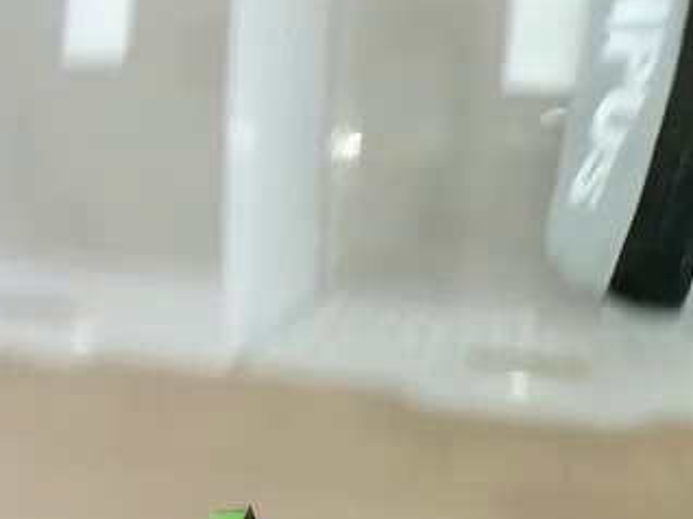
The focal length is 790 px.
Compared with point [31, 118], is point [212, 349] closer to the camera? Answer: yep
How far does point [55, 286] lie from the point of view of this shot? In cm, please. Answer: That's 35.9 centimeters.
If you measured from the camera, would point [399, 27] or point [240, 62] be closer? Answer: It looks like point [240, 62] is nearer.
